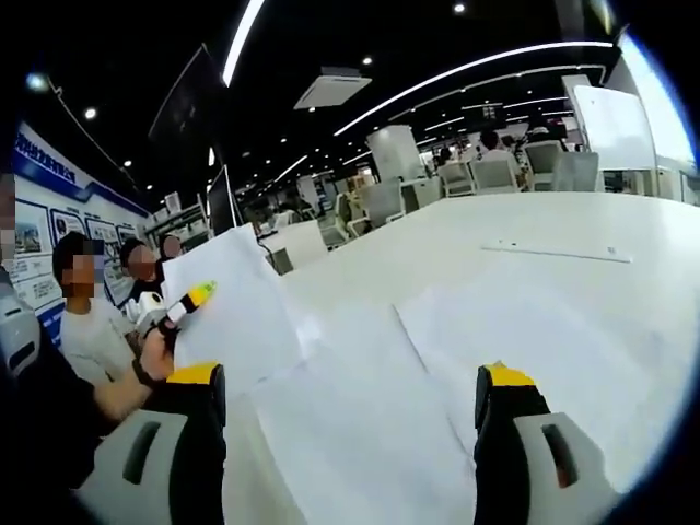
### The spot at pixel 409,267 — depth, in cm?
40.9 cm

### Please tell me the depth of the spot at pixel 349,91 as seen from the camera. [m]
2.788 m

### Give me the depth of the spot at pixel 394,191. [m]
2.354 m

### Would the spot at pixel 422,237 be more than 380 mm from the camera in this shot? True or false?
true

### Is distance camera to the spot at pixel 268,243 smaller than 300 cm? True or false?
true

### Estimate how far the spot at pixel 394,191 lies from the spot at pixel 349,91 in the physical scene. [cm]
198.5 cm

